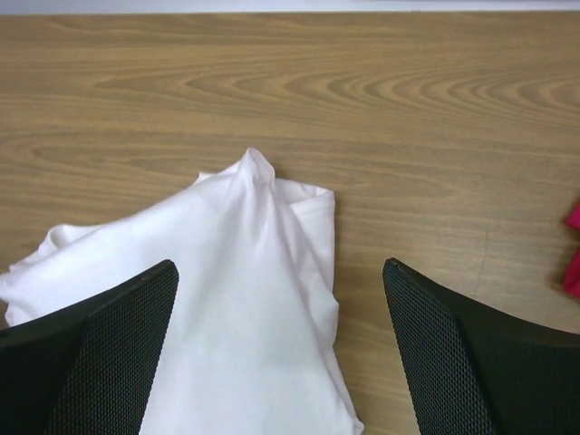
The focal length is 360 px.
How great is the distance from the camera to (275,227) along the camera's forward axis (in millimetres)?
246

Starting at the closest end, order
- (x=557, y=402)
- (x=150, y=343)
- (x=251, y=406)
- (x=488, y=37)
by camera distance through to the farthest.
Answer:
(x=557, y=402)
(x=150, y=343)
(x=251, y=406)
(x=488, y=37)

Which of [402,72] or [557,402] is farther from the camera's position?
[402,72]

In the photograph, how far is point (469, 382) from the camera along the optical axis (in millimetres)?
77

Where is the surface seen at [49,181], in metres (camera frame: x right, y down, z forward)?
(-0.236, -0.037, 0.341)

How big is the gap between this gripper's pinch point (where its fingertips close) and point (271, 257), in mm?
96

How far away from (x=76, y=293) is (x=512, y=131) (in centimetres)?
34.3

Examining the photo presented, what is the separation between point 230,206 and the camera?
247 mm

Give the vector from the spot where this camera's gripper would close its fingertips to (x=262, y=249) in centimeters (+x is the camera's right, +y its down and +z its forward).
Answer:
(-1.5, 0.1, 9.9)

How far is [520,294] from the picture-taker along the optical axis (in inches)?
9.59

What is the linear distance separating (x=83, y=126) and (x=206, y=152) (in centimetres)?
13.3

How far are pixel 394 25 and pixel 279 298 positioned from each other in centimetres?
22.6

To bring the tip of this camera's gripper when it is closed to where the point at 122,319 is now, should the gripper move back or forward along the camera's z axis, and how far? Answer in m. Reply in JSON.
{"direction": "back", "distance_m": 0.047}

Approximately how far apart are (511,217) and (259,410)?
0.719 feet

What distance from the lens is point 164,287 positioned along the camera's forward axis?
13.4cm

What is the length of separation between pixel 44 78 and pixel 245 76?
0.703 ft

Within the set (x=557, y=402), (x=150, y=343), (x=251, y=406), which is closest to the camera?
(x=557, y=402)

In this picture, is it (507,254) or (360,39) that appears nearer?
(507,254)

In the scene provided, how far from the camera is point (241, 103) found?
0.301 m

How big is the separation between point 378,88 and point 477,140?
8.3cm

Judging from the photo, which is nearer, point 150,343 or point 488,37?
point 150,343

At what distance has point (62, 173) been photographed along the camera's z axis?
1.111 feet

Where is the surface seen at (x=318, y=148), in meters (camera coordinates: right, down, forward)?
(0.021, -0.057, 0.283)

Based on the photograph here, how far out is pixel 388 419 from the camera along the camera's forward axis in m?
0.257

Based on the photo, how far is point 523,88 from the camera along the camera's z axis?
0.827ft

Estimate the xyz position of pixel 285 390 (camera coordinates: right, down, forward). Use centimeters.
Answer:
(-0.5, 11.3, 23.5)

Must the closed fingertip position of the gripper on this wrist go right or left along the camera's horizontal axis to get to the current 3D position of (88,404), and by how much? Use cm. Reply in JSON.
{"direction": "left", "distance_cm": 4.3}
